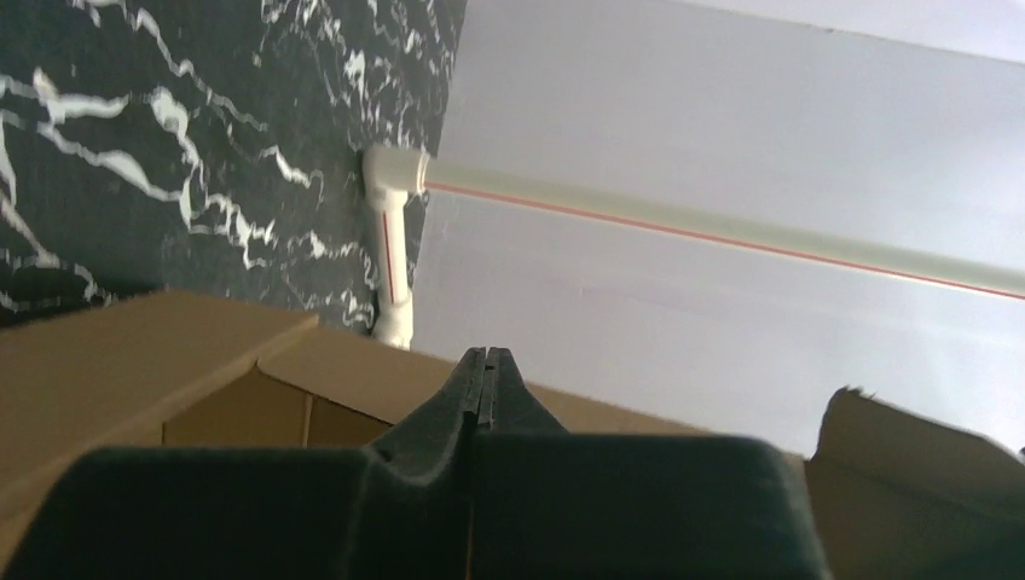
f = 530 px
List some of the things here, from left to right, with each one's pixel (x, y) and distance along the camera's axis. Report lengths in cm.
brown cardboard box: [285, 418]; 15.4 cm
white plastic pipe: [392, 175]; 39.7 cm
white plastic pipe: [407, 170]; 39.7 cm

